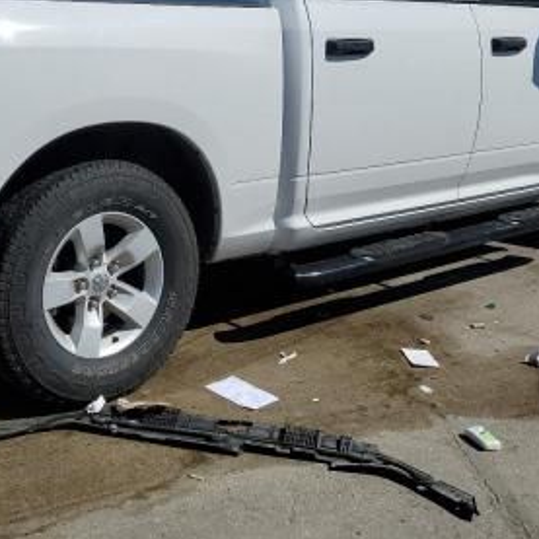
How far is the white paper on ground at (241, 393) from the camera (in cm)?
387.5
